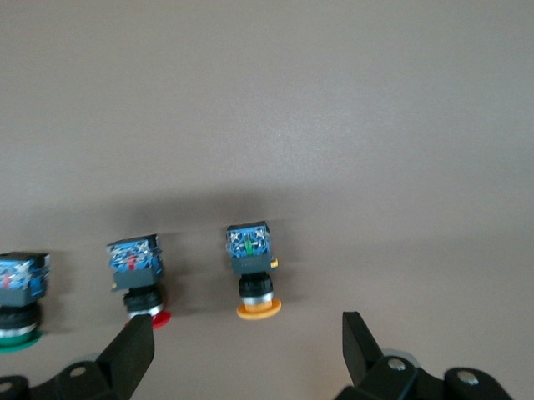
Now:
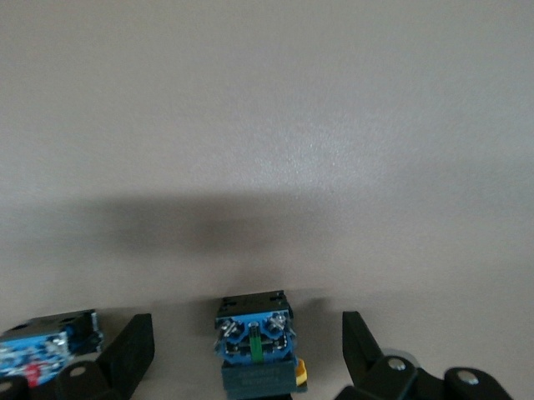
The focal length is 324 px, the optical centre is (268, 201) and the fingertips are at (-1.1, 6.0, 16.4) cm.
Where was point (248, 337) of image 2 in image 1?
[244, 241]
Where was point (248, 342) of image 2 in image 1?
[244, 244]
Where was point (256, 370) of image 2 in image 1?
[249, 258]
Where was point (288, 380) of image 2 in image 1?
[266, 264]
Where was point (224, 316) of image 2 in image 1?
[231, 230]
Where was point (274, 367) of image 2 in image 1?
[259, 257]
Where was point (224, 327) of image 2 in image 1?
[230, 236]
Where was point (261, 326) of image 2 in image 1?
[251, 235]
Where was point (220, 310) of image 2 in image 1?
[229, 228]
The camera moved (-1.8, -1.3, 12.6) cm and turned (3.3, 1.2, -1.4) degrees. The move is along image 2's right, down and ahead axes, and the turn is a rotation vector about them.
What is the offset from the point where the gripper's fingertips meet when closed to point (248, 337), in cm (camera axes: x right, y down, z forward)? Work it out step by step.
Same point in image 1: (244, 241)
Lens distortion: small
Corrected for the turn = (244, 241) rotated by (-3.3, -1.2, 1.4) degrees = (236, 260)
Shift in y = 260 - 337 = -77 px
Pixels from centre = 260 - 201 = 59 px
Depth = (focal length · move down - pixels from centre · move ahead) / shift = (324 · (-1.3) - 59 · 12.6) / (-77) = (-421.2 - 743.4) / (-77) = -1164.6 / (-77) = 15.1 cm
Right of the camera = (x - centre x) · depth / focal length = (248 - 268) · 15.1 / 324 = -0.9 cm
Down from the camera = (y - centre y) · depth / focal length = (337 - 201) · 15.1 / 324 = 6.3 cm
From the fingertips = (right, down, depth) - fingertips = (-0.9, 6.3, 15.1) - (-1.1, 6.0, 16.4) = (0.2, 0.3, -1.3) cm
If I closed now, would that point be between the fingertips? yes
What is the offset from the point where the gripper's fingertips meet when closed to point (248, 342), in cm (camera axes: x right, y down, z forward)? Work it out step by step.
Same point in image 1: (244, 244)
Lens distortion: small
Corrected for the turn = (244, 244) rotated by (-3.3, -1.2, 1.4) degrees = (236, 263)
Shift in y = 263 - 342 = -79 px
Pixels from centre = 263 - 201 = 62 px
Depth = (focal length · move down - pixels from centre · move ahead) / shift = (324 · (-1.3) - 62 · 12.6) / (-79) = (-421.2 - 781.2) / (-79) = -1202.4 / (-79) = 15.2 cm
Right of the camera = (x - centre x) · depth / focal length = (248 - 268) · 15.2 / 324 = -0.9 cm
Down from the camera = (y - centre y) · depth / focal length = (342 - 201) · 15.2 / 324 = 6.6 cm
From the fingertips = (right, down, depth) - fingertips = (-0.9, 6.6, 15.2) - (-1.1, 6.0, 16.4) = (0.2, 0.6, -1.2) cm
If I closed now, would that point be between the fingertips? yes
